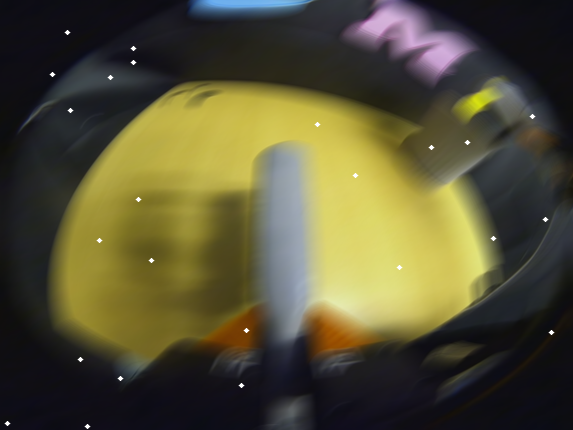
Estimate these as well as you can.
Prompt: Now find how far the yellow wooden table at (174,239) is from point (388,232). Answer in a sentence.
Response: The straight-line distance between point (388,232) and the yellow wooden table at (174,239) is 9.3 in.

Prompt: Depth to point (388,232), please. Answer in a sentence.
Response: Looking through the camera, point (388,232) is about 8.3 in away.

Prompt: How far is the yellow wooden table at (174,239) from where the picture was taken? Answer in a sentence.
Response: The distance from the camera to the yellow wooden table at (174,239) is 5.9 in.

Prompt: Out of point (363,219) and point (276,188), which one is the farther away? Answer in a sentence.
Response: Comparing how far point (363,219) and point (276,188) are from the camera, the farther is point (363,219).

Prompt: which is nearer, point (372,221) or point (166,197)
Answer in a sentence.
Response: Of point (372,221) and point (166,197), the lower depth value goes to point (166,197).

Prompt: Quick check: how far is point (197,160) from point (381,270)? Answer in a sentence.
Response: Point (381,270) lies at a distance from point (197,160) of about 9.8 in.

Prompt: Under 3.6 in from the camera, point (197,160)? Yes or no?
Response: No.

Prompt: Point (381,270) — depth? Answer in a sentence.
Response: Point (381,270) lies at roughly 7.2 in from the camera.

